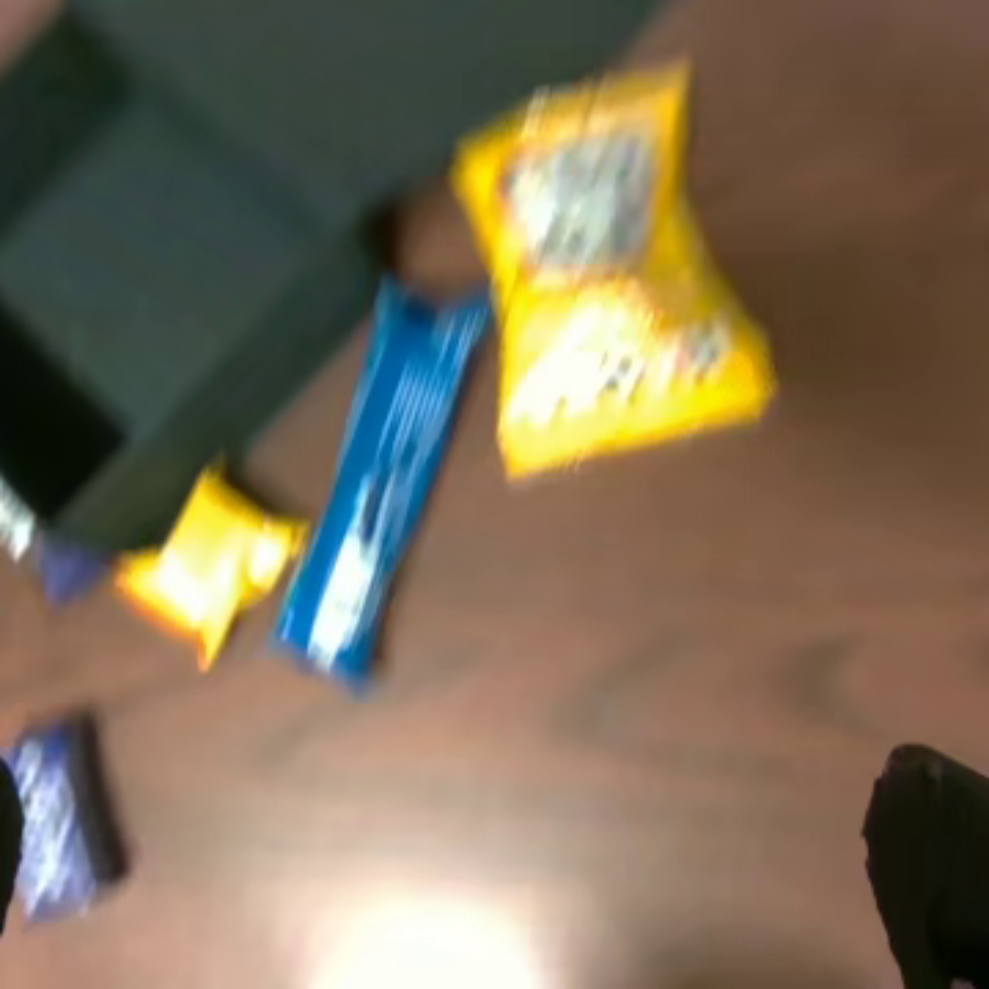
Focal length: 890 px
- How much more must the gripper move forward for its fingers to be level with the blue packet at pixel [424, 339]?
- It's 0.313m.
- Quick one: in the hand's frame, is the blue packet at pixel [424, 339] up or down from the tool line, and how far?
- Shift 0.031m down.
